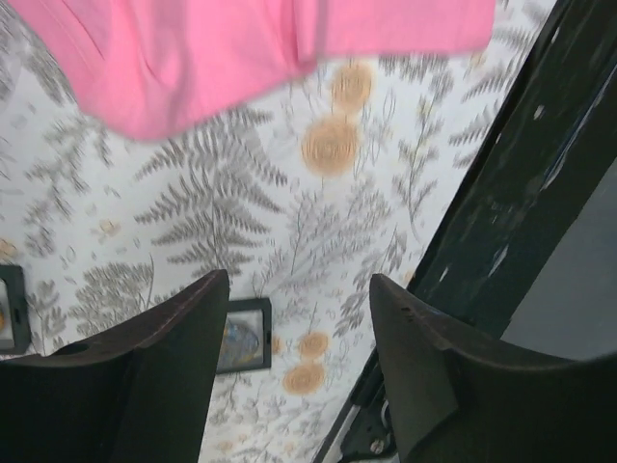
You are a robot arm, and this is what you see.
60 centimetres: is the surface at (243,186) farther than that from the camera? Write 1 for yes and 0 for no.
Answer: 0
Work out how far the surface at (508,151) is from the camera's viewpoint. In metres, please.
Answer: 0.295 metres.
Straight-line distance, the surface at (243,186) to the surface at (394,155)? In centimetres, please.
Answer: About 11.1 centimetres, straight-line.
